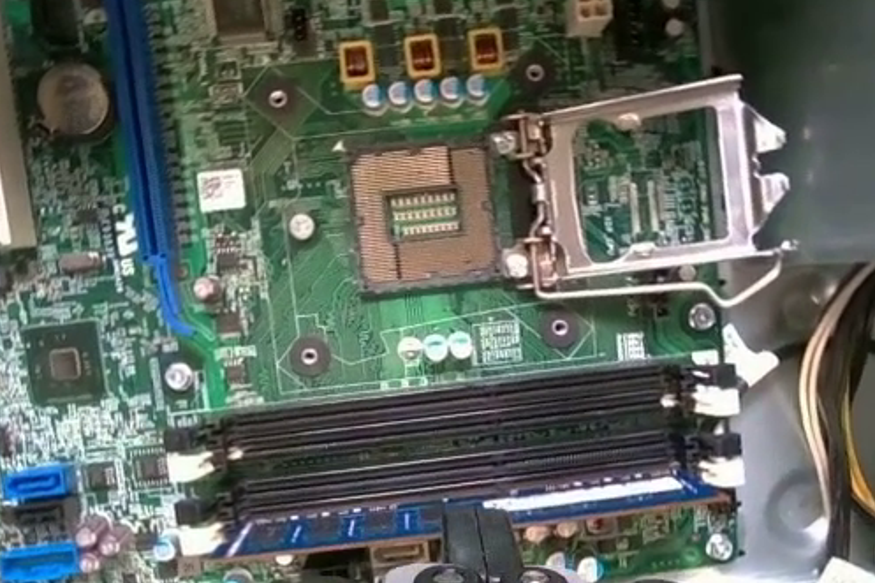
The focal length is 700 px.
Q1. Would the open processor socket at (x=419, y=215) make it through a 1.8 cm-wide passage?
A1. no

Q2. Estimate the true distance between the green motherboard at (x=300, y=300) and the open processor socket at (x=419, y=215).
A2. Straight line: 4.3 cm.

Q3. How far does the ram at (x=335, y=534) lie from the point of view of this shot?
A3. The depth is 19.0 cm.

